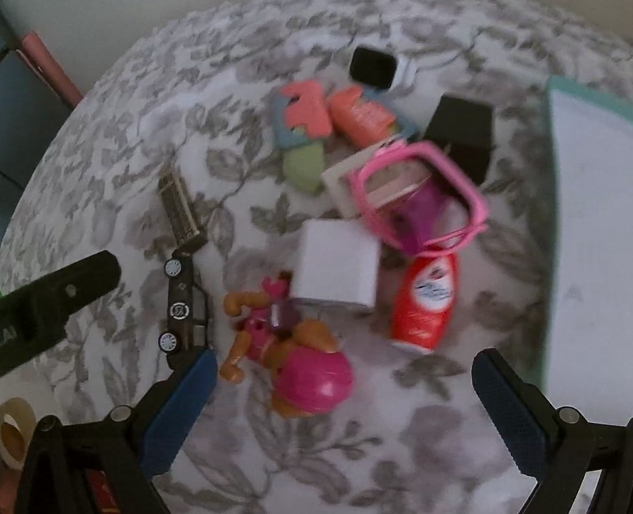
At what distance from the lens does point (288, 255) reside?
18.6 centimetres

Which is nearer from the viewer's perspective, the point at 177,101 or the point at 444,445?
the point at 444,445

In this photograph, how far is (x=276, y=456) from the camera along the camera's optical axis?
143 millimetres

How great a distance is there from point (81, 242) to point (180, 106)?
185mm

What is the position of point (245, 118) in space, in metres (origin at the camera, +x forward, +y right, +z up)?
(0.250, -0.065, 0.123)

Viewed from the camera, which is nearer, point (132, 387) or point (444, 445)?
point (444, 445)

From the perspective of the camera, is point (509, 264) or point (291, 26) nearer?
point (509, 264)

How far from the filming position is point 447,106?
16.6 centimetres

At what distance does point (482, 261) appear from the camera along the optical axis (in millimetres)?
153

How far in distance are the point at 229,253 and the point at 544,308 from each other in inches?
7.72

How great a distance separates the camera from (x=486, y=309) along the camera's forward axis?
0.469ft

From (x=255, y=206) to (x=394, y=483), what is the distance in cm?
19.0

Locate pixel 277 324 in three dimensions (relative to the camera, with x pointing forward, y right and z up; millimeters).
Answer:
(142, -19, -32)

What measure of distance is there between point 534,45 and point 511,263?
0.244m

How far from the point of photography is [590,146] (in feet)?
0.492

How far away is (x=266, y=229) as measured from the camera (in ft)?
0.649

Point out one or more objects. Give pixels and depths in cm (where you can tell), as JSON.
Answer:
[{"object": "smartwatch", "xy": [376, 67], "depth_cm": 19.1}, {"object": "tape roll", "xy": [14, 431]}, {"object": "orange tube", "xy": [361, 117], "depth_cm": 18.6}, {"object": "toy knife", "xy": [304, 127], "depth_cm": 20.1}, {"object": "red bottle", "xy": [424, 301], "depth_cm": 13.5}, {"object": "white charger cube", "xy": [339, 269], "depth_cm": 14.7}]

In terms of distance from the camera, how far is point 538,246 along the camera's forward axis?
145mm
